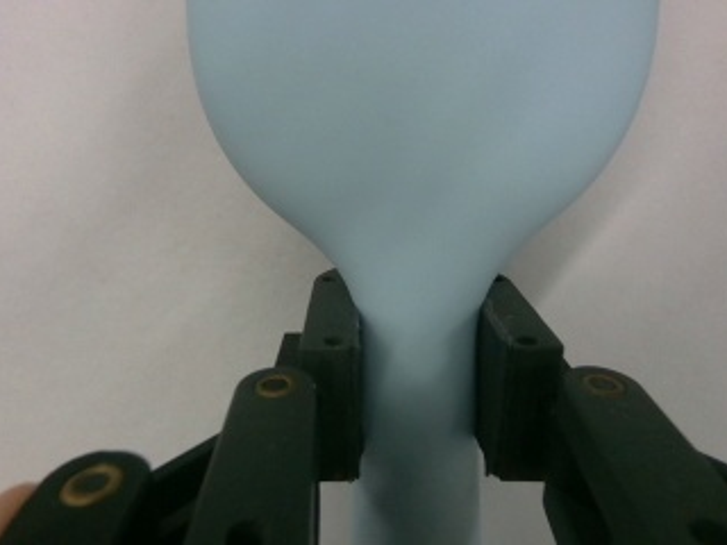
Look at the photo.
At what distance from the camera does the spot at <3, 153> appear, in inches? 5.9 inches
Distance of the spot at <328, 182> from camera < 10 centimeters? yes
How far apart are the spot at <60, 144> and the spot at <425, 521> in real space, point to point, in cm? 14.6 centimeters
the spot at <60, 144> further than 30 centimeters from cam no
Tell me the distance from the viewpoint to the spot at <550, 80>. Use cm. 6.6 centimeters
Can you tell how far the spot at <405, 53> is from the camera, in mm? 64 millimeters
